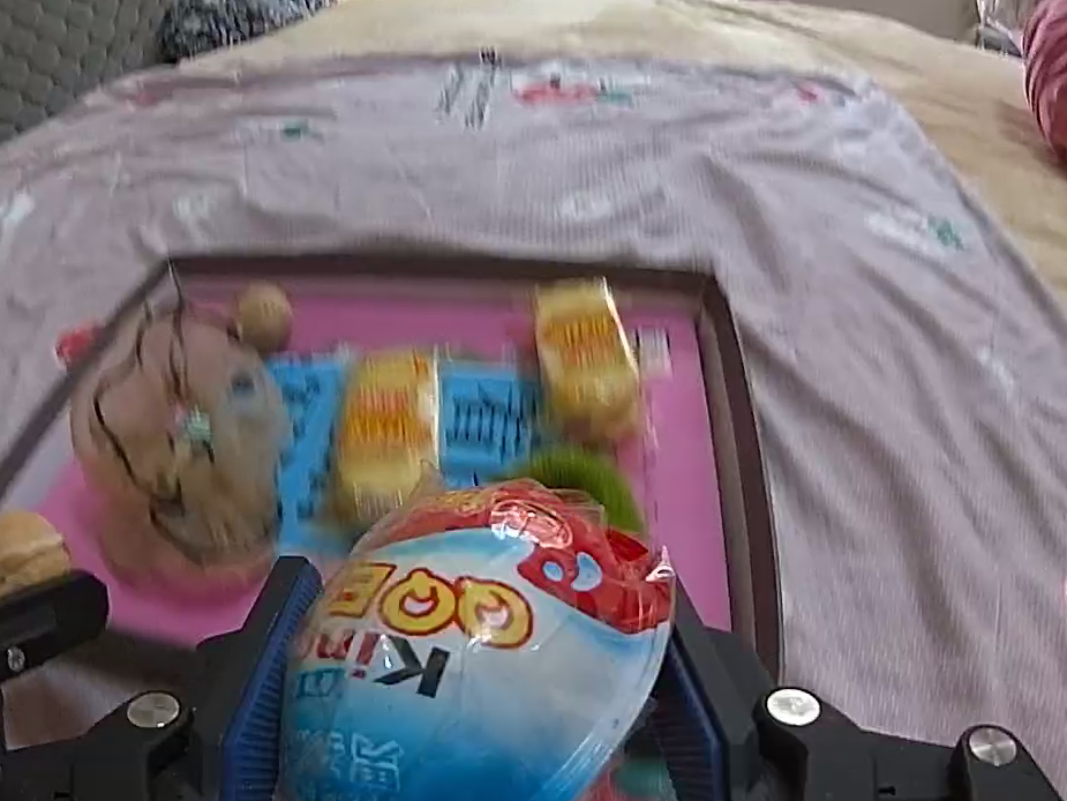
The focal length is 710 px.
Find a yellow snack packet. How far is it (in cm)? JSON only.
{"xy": [587, 365], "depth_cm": 29.1}
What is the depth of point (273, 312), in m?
0.343
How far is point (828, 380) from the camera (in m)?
0.310
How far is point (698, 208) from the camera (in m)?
0.431
